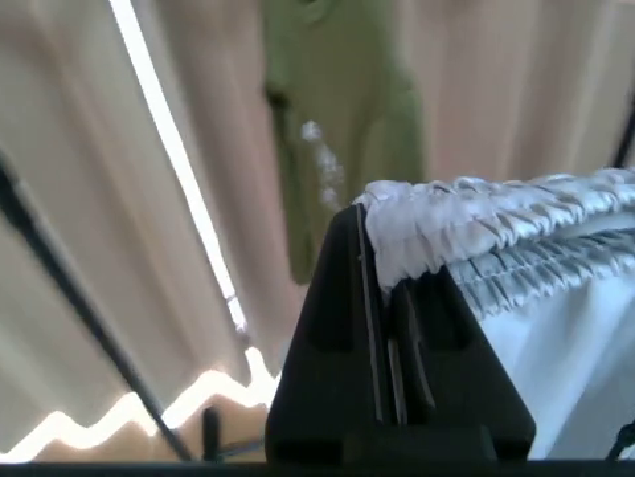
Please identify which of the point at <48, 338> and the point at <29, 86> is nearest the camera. Going with the point at <29, 86>.
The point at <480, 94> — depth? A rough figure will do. Roughly 683 mm.
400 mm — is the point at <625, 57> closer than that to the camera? no
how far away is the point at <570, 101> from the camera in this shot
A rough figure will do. Estimated at 727 mm.
